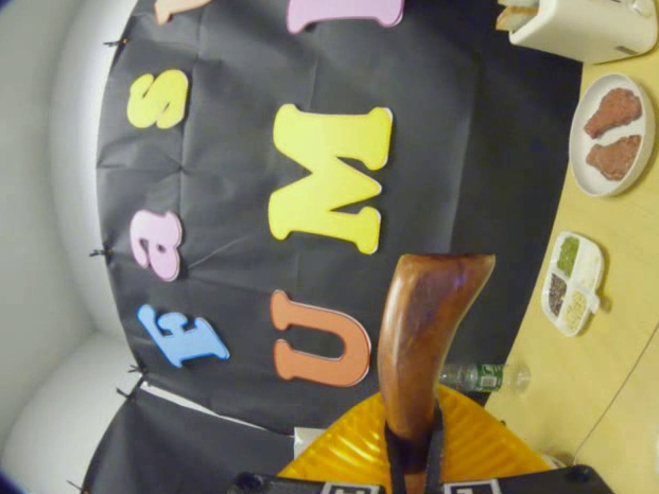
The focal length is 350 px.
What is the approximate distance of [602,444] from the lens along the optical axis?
0.823ft

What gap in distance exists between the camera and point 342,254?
0.840m

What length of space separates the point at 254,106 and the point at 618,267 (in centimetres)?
86.1

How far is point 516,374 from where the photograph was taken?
0.540 meters

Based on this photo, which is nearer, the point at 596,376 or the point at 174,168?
the point at 596,376

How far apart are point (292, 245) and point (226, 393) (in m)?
0.742

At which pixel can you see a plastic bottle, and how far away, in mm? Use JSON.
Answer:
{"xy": [485, 378], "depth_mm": 552}

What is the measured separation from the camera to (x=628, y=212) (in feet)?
1.025

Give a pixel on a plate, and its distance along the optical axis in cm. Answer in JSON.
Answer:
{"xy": [611, 134], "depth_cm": 34.2}

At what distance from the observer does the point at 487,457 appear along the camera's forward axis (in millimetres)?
72

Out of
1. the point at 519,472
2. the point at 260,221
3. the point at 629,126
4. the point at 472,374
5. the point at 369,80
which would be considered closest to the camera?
the point at 519,472

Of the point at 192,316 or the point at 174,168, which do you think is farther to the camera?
the point at 192,316

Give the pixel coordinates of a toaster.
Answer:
[586, 12]

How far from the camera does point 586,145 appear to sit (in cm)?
41.3

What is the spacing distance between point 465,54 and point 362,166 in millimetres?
373

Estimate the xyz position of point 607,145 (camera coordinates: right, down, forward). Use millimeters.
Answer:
(390, -175, 350)

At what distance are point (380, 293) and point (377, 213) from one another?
0.224m

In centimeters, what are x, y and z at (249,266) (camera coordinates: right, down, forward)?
(-22.6, 6.1, 93.8)

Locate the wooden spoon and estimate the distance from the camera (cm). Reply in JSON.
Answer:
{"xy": [420, 340], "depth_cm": 8.8}

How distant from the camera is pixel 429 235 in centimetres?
74.2

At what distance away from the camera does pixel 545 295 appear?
0.541 metres
